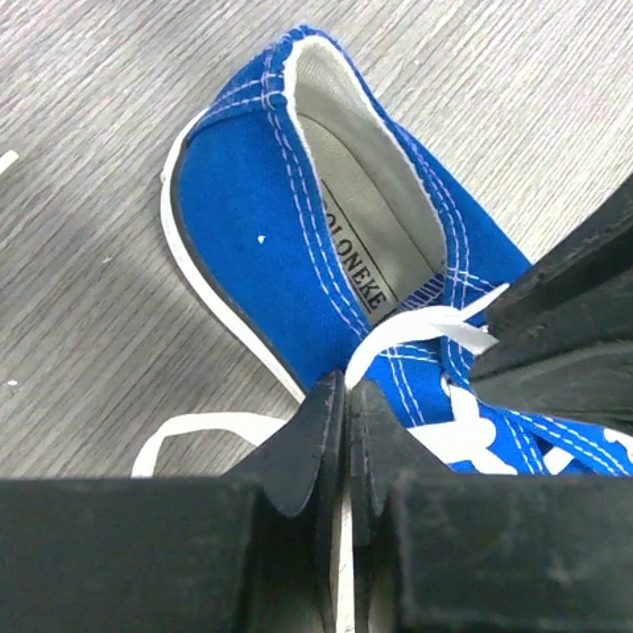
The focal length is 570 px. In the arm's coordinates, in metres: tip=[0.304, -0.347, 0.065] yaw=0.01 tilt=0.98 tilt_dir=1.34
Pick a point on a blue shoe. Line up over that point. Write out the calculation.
Blue shoe: at (286, 257)
Where the gripper would land: (297, 380)
Error right in the image ≈ -0.018 m
Error up in the image ≈ 0.032 m
Image right, in the arm's axes = (cos(yaw), sin(yaw)) = (cos(0.01), sin(0.01)) = (1.000, 0.010)
Image up, in the arm's axes = (-sin(yaw), cos(yaw)) = (-0.010, 1.000)
Move = error right × image right + error up × image up = -0.018 × (1.000, 0.010) + 0.032 × (-0.010, 1.000) = (-0.018, 0.032) m
Goal = tip + move = (0.304, -0.347) + (-0.018, 0.032) = (0.286, -0.315) m
Distance to move = √((-0.018)² + 0.032²) = 0.037 m
Lined up before moving (within 0.02 m)? 0.037 ≥ 0.02, so no
